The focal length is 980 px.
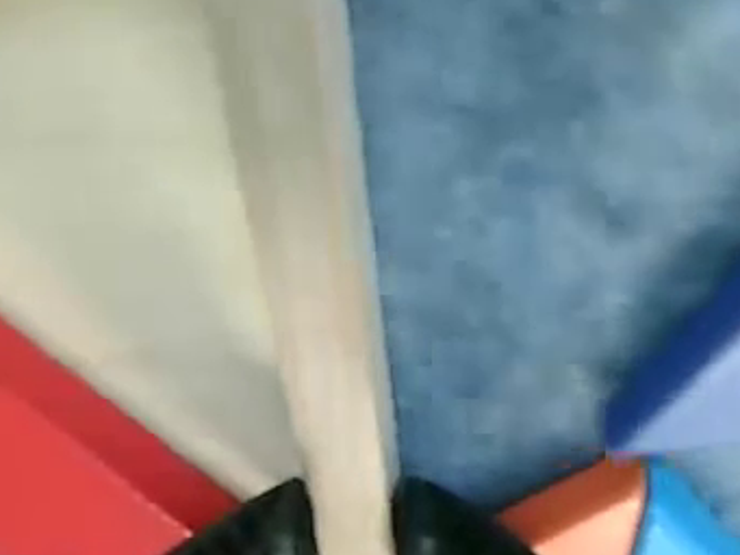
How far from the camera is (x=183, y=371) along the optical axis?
0.371ft

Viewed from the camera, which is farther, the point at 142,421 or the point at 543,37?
the point at 142,421

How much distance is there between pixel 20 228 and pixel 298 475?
0.043m

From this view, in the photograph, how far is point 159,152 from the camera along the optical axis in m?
0.096

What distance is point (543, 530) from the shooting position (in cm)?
11.3

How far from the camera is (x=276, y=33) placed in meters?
0.083

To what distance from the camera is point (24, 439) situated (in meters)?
0.113

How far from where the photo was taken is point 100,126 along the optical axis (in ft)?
0.312

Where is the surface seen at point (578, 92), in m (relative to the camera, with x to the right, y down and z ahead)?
(0.019, -0.016, 0.088)

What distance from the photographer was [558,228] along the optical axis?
0.316 feet

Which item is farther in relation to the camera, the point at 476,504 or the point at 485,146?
the point at 476,504

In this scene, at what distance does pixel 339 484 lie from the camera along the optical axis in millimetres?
111

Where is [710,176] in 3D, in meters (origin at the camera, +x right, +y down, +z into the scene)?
(0.032, -0.009, 0.091)

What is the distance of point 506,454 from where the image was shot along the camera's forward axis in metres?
0.116

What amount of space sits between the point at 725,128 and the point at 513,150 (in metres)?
0.019

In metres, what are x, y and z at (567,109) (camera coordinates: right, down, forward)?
(0.018, -0.015, 0.089)

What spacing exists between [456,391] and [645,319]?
0.023 m

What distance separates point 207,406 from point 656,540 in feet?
0.177

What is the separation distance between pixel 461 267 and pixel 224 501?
0.046m

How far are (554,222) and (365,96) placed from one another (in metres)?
0.022

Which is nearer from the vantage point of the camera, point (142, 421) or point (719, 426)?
point (719, 426)
